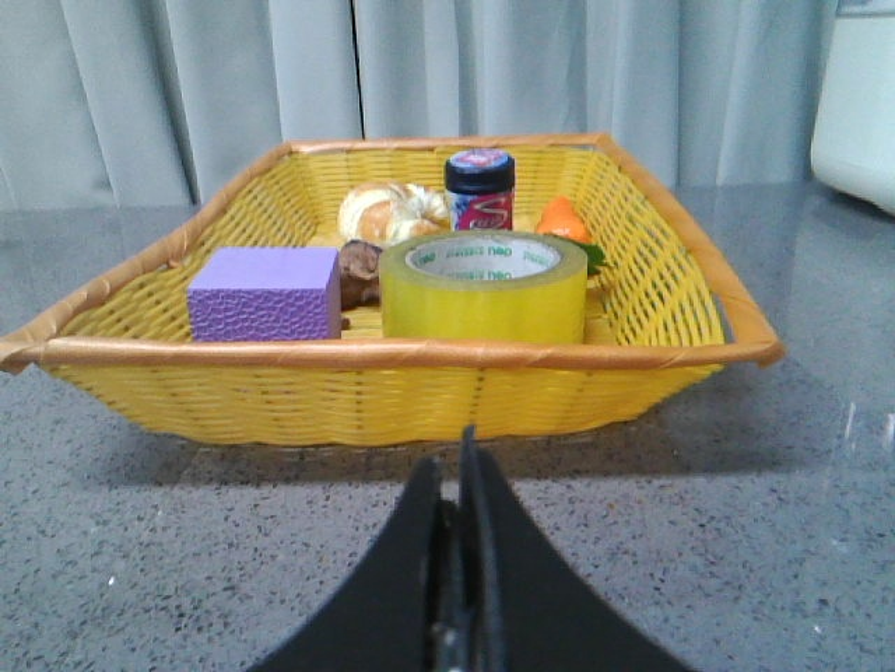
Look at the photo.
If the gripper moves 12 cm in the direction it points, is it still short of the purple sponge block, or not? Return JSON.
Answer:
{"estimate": true}
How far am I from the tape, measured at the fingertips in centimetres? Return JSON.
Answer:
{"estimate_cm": 21}
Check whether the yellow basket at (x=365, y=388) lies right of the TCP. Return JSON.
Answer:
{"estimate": false}
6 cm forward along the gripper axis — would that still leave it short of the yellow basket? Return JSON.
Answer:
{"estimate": true}
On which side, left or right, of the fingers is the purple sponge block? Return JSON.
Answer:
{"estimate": "left"}
